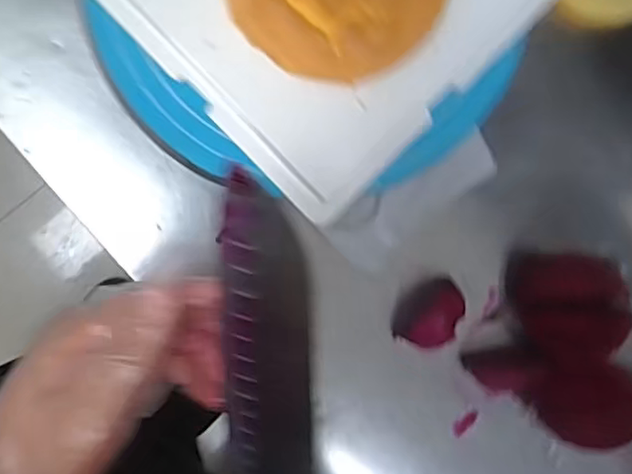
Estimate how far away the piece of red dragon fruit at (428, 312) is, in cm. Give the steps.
Opposite edges: (392, 314), (465, 314)
True size ≈ 6.5 cm
Size in the image = 465 - 392 = 73 px
Focal length ≈ 640 px
Depth = focal length * true size / size in the image = 640 * 6.5 / 73 = 57.0 cm
